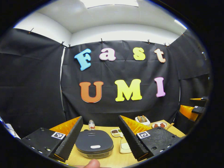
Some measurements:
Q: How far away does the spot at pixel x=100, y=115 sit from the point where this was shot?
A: 31.8 inches
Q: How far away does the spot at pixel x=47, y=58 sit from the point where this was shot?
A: 25.2 inches
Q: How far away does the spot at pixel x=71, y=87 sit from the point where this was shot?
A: 35.5 inches
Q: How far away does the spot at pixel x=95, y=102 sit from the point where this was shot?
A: 33.6 inches
